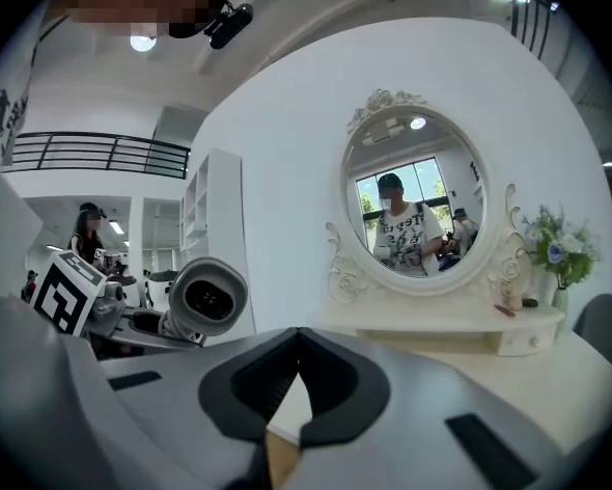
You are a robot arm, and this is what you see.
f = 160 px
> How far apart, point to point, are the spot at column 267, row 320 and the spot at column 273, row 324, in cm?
5.7 centimeters
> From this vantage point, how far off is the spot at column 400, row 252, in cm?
45.2 centimeters
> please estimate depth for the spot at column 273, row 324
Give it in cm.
83.1 centimeters
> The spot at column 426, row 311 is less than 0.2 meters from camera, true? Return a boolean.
false
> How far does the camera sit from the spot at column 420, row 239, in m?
0.420 meters
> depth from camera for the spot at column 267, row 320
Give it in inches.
34.1 inches
